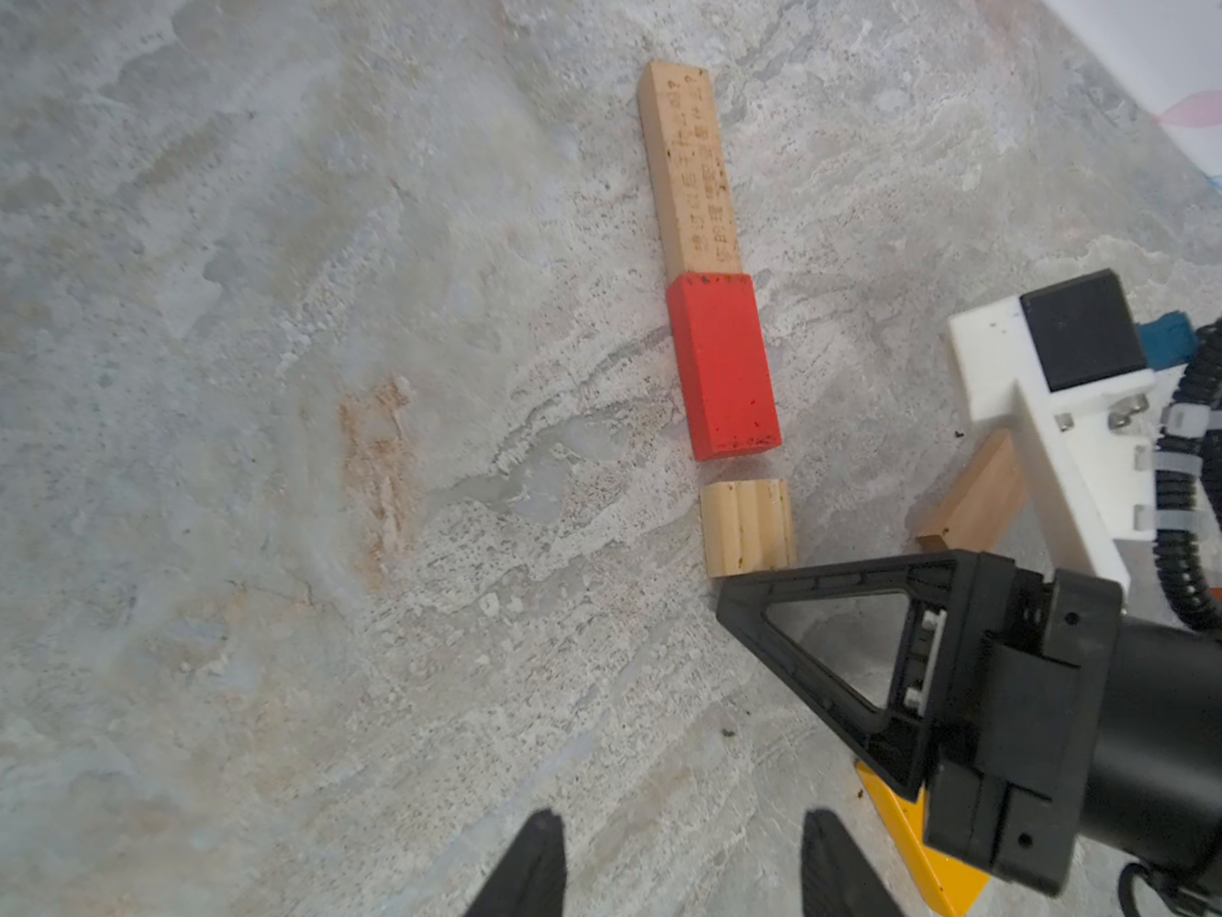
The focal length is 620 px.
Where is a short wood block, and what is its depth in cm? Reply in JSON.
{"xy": [977, 510], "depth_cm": 25.5}
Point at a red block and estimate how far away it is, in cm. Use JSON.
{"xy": [720, 350], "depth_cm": 21.1}
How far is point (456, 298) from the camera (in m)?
0.191
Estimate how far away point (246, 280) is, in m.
0.168
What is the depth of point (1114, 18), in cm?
39.0
